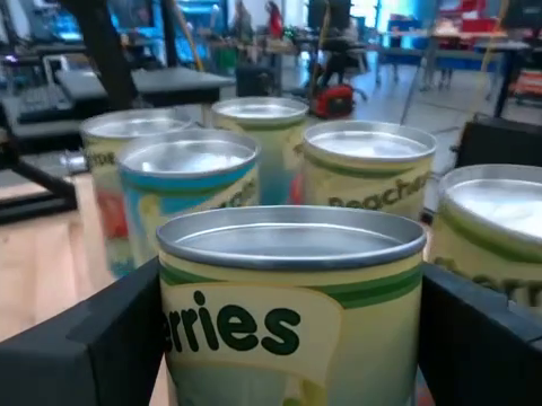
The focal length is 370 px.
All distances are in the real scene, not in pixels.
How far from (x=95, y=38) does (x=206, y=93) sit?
1.851 ft

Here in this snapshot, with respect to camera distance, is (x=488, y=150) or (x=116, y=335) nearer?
(x=116, y=335)

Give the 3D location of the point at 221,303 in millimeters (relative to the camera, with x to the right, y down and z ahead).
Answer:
(-10, 20, 71)

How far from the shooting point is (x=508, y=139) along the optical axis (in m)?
2.171

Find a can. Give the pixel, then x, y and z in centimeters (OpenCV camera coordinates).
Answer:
(291, 296), at (0.4, 1.7, 6.8)

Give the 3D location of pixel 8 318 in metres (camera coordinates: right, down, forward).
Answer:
(-0.306, 0.135, 0.409)

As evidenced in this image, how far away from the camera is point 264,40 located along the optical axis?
438.4 cm

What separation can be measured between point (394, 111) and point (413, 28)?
995 millimetres

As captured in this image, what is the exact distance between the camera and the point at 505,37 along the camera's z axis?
3.393 metres

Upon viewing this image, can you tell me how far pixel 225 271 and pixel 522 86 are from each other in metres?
4.389

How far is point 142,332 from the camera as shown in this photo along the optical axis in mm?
78

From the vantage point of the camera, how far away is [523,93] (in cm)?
359.8

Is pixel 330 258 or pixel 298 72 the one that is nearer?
pixel 330 258

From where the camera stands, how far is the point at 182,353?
0.079 metres

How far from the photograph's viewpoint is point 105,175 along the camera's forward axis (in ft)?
0.687

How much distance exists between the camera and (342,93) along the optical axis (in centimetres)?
469.1

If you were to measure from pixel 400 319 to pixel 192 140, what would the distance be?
0.145 metres

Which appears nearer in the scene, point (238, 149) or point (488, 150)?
point (238, 149)
